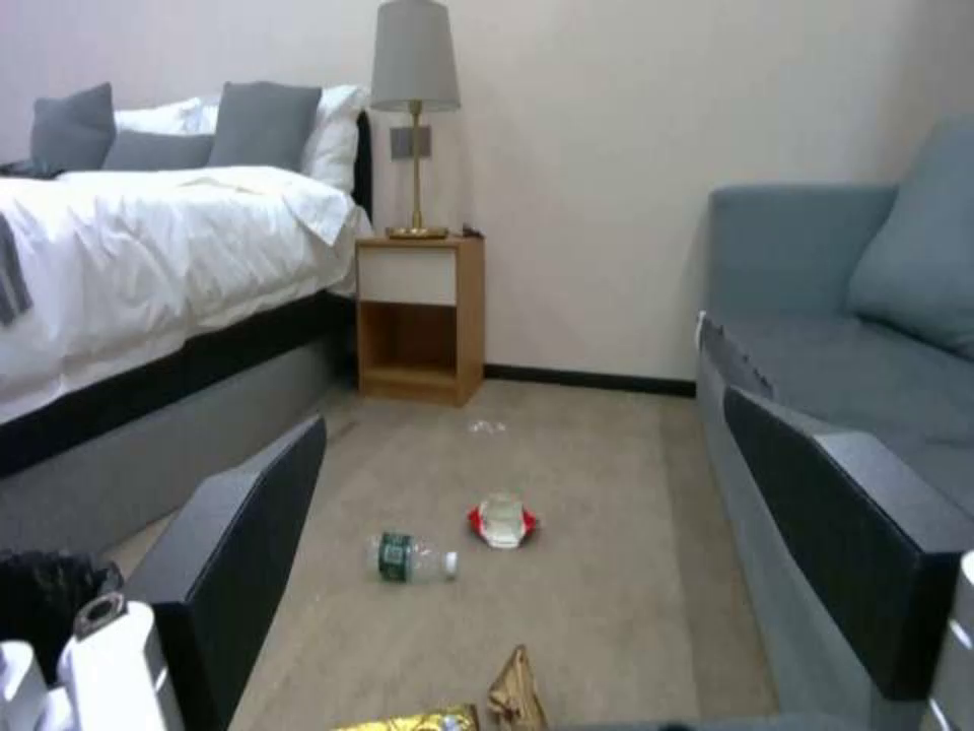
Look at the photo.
<question>What's the depth to the bottle at pixel <404, 559>? Give it in m. Leave out the unit.</question>
<answer>0.94</answer>
<question>What is the longest dimension of the bottle at pixel <404, 559>? Give it in m. Leave out the unit.</question>
<answer>0.17</answer>
